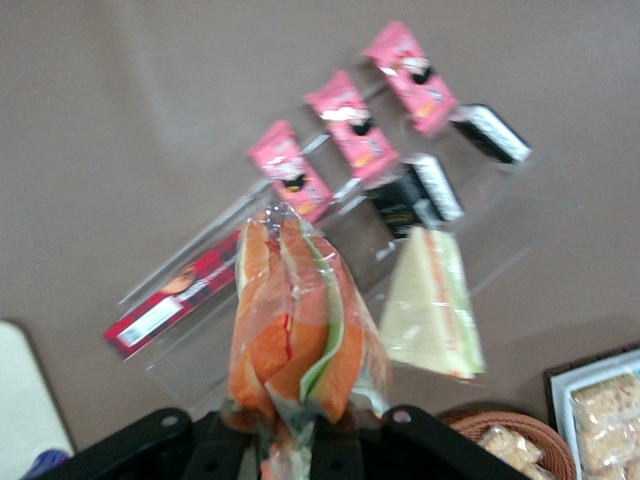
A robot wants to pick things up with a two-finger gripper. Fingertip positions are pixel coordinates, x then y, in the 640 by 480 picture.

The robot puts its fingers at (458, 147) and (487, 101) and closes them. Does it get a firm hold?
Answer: Yes

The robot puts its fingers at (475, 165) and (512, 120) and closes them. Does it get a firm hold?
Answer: Yes

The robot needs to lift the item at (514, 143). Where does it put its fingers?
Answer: [[467, 161], [508, 112]]

